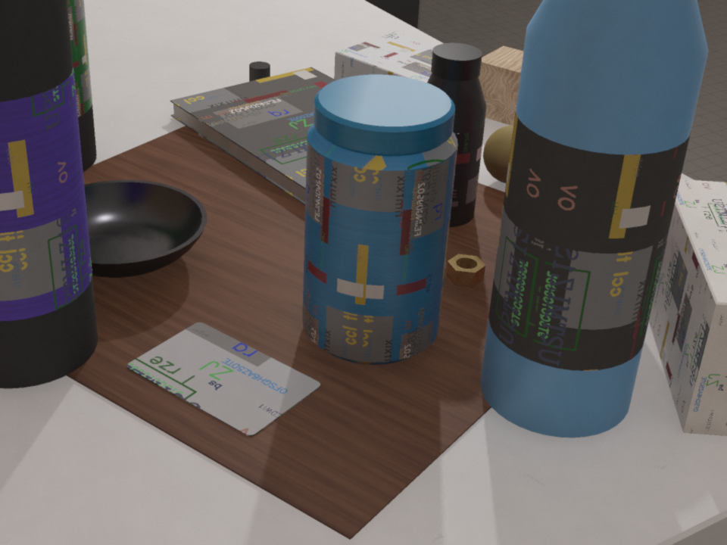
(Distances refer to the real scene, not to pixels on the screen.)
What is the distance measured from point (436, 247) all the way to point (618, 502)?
14.9cm

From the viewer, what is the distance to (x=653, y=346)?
0.604 metres

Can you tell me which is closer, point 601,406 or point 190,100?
point 601,406

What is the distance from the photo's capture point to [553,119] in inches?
17.99

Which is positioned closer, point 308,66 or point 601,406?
point 601,406

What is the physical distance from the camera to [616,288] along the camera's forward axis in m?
0.488

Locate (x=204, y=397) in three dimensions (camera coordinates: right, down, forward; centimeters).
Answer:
(-7.8, 6.2, 54.2)

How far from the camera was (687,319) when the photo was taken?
0.545m

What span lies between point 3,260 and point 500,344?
23.5 cm

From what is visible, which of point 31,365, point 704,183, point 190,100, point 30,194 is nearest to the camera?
point 30,194

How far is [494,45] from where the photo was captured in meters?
3.537

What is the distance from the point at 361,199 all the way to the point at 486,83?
36.1 centimetres

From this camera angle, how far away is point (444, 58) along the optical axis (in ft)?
2.148

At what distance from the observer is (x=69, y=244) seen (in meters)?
0.524

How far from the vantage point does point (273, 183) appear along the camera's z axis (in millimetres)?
743

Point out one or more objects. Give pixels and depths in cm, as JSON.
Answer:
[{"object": "cap", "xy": [259, 70], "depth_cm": 88.3}, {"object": "nut", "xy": [466, 270], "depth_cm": 64.0}]

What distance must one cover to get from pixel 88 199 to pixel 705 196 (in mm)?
361

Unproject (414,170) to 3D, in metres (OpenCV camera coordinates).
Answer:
(0.024, -0.047, 0.512)
